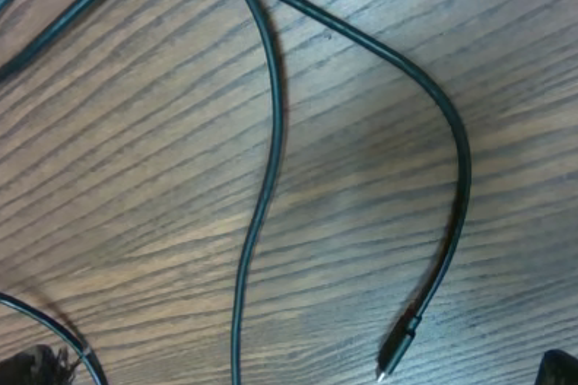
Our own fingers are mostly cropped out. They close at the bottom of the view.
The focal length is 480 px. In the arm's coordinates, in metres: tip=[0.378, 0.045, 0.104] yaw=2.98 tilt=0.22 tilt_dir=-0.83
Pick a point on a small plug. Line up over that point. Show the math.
Small plug: at (400, 339)
Going straight down, the gripper lands at: (353, 205)
Gap right in the picture ≈ 0.023 m
Gap up in the picture ≈ -0.056 m
Picture right, in the arm's axes = (cos(yaw), sin(yaw)) = (cos(2.98), sin(2.98)) = (-0.987, 0.161)
Picture up, in the arm's axes = (-sin(yaw), cos(yaw)) = (-0.161, -0.987)
Move = gap right * picture right + gap up * picture up = 0.023 * (-0.987, 0.161) + (-0.056) * (-0.161, -0.987) = (-0.014, 0.059) m
Target = tip + move = (0.378, 0.045) + (-0.014, 0.059) = (0.364, 0.104) m
Distance to move = sqrt((-0.014)^2 + 0.059^2) = 0.061 m
Lined up to begin with (within 0.02 m)? 0.061 >= 0.02, so no
